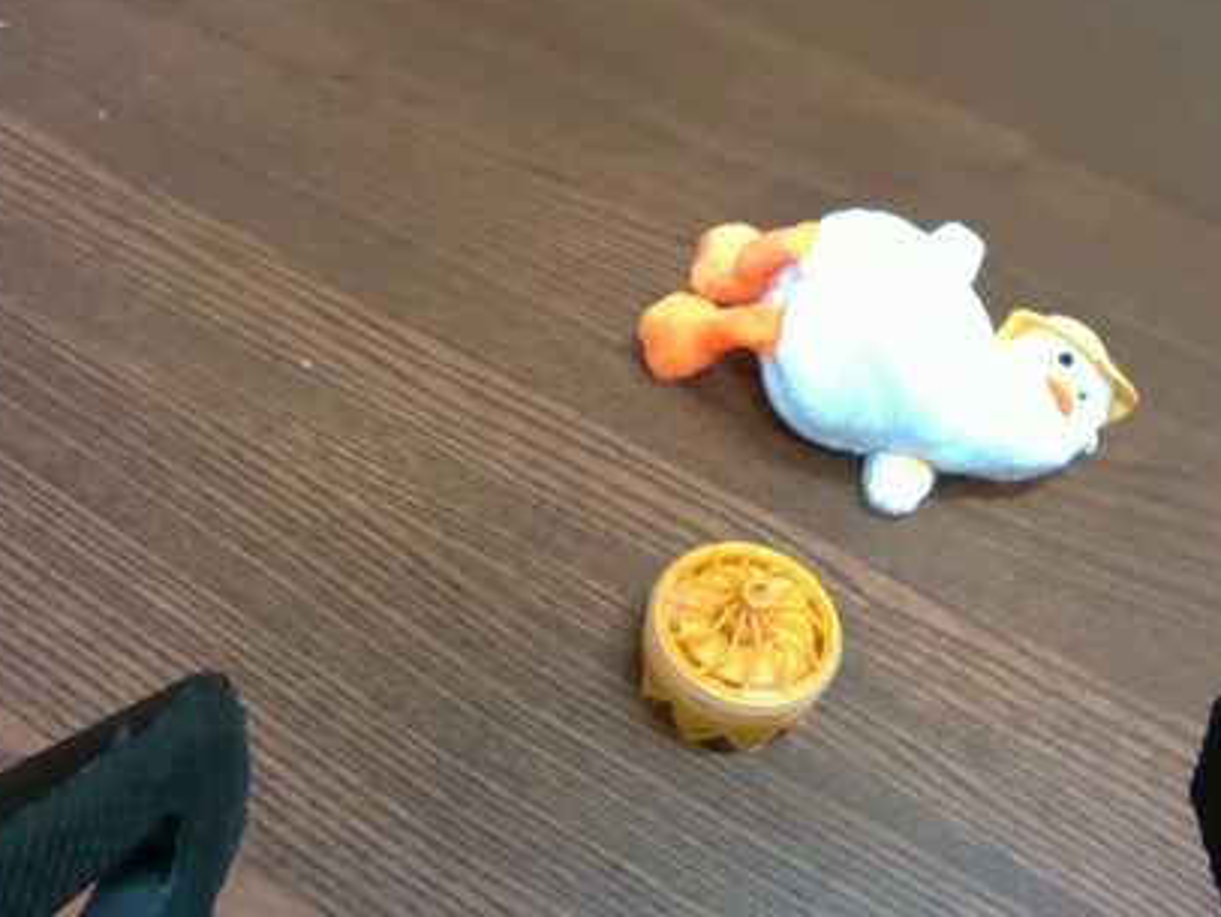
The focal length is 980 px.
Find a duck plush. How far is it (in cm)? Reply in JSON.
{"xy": [927, 392], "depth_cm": 31.0}
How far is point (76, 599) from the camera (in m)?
0.24
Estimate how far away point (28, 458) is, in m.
0.26
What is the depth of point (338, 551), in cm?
26.6
